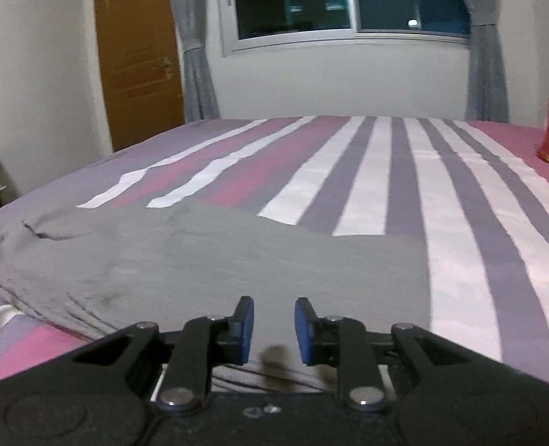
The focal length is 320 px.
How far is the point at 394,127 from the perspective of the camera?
0.892 metres

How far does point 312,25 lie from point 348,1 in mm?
282

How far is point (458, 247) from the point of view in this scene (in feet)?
0.931

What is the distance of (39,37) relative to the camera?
5.102ft

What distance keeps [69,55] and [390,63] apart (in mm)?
2340

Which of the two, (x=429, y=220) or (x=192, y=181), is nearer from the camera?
(x=429, y=220)

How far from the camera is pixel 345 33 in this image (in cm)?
166.7

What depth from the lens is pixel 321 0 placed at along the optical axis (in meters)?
1.634

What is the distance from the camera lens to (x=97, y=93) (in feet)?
7.275

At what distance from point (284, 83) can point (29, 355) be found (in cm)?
197.7

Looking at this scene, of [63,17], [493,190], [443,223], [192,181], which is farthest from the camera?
[63,17]

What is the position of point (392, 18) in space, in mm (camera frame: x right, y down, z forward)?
(712, -1243, 1552)

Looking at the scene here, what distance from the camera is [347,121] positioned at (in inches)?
41.11

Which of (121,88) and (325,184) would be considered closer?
(325,184)

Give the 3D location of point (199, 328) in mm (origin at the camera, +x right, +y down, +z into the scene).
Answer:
(-22, 31, 89)

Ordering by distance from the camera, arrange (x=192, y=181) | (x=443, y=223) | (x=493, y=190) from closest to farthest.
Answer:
(x=443, y=223)
(x=493, y=190)
(x=192, y=181)

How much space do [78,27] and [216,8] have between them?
1216 mm

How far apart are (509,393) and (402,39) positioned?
202.9 cm

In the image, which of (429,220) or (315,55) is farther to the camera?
(315,55)

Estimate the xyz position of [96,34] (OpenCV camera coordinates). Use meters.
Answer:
(-1.467, -1.558, 1.999)

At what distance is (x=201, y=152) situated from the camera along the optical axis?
0.791 m

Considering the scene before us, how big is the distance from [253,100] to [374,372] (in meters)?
2.097

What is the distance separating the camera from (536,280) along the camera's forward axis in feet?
0.706
